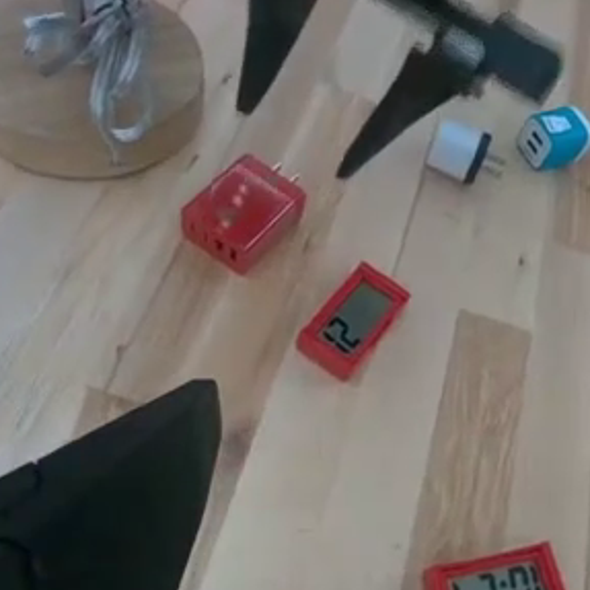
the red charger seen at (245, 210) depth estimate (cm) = 37
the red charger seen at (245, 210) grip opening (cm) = 6
